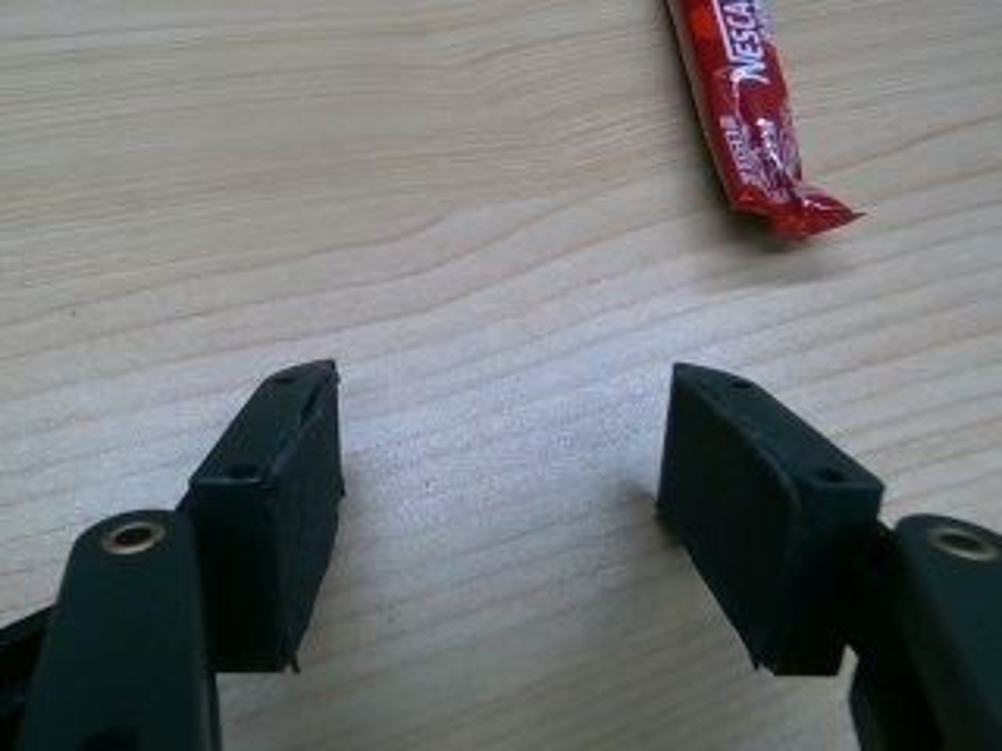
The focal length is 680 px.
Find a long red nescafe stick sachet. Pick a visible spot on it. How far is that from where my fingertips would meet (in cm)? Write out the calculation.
Where the fingertips would meet: pixel (496, 421), depth ≈ 11.4 cm
Long red nescafe stick sachet: pixel (728, 35), depth ≈ 15.0 cm
Forward = object depth − fingertip depth = 15.0 − 11.4 = 3.6 cm
Right of the fingertips ≈ 5.4 cm
Down from the fingertips ≈ -8.3 cm
Distance = √(forward² + right² + down²) = √(3.6² + 5.4² + (-8.3)²) = 10.5 cm
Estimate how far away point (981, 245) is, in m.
0.14
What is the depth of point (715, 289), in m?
0.14
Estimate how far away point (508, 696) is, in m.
0.10
